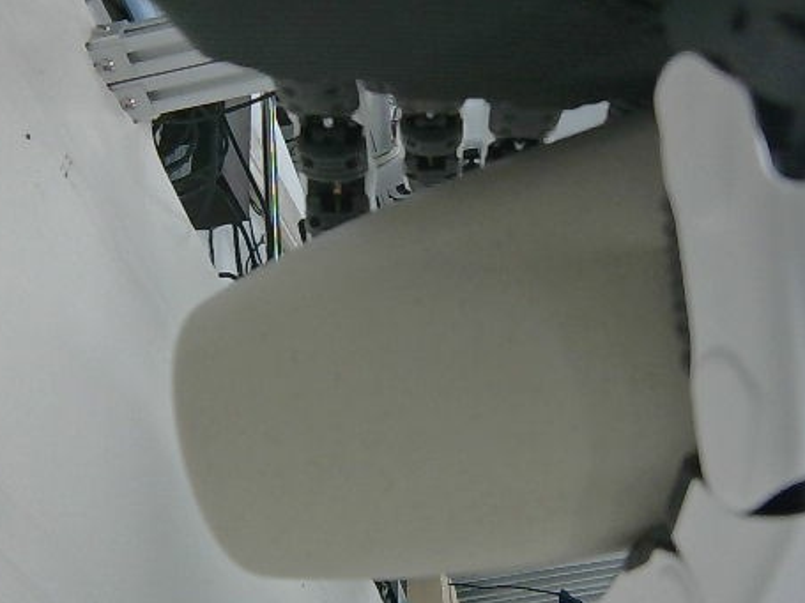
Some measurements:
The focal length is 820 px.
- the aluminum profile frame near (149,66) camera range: 586 millimetres
